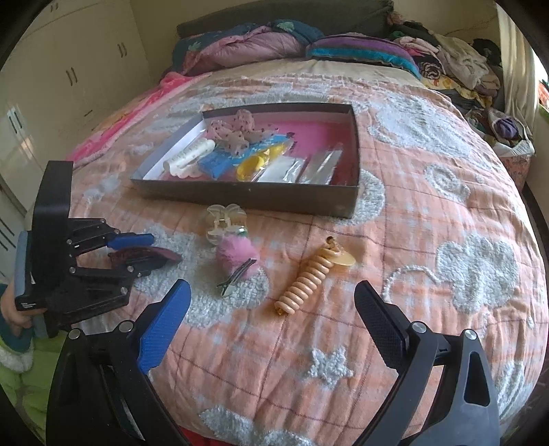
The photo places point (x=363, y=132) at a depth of 30cm.
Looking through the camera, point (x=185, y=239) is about 22cm away.
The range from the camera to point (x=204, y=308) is 17cm.
